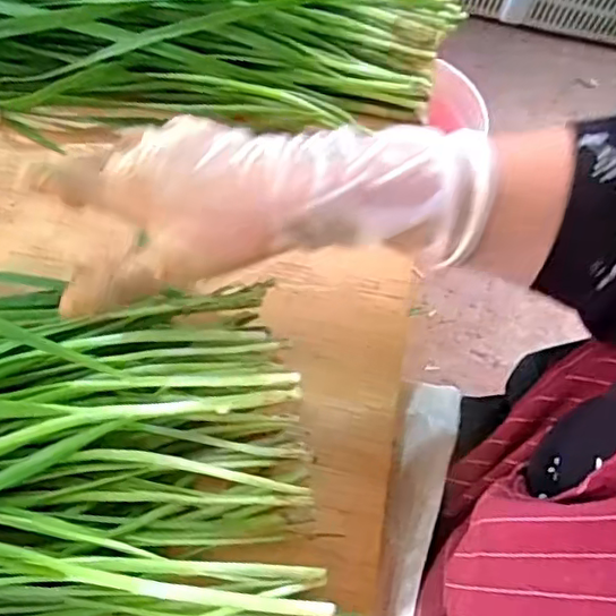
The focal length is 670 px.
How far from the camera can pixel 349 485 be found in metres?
0.342

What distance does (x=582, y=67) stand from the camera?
1.322 meters

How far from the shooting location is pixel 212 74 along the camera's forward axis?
0.432 meters

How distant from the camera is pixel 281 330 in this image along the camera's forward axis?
0.376m

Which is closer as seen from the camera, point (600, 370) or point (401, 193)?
point (401, 193)

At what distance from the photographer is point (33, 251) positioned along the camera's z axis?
386mm

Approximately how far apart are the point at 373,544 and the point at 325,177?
183 millimetres

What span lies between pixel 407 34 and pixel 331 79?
0.178 feet

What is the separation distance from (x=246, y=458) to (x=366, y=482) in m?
0.066

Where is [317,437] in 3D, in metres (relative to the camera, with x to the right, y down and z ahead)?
(0.004, 0.070, 0.351)

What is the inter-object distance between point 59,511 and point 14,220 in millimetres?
189

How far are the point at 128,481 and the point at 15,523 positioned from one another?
0.053m

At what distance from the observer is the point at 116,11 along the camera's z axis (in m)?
0.430

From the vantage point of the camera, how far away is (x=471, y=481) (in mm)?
348

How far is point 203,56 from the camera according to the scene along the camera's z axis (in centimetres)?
43.2

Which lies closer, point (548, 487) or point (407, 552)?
point (548, 487)

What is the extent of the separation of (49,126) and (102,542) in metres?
0.274

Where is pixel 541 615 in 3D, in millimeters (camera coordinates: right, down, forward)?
(72, 96, 206)

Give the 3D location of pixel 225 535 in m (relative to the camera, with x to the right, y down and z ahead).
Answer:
(-0.040, 0.110, 0.311)

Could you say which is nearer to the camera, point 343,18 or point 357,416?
point 357,416

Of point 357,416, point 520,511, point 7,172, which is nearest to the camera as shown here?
point 520,511

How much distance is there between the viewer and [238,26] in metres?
0.434

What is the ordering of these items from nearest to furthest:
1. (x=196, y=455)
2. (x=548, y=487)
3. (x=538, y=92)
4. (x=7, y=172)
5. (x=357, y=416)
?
(x=548, y=487) < (x=196, y=455) < (x=357, y=416) < (x=7, y=172) < (x=538, y=92)
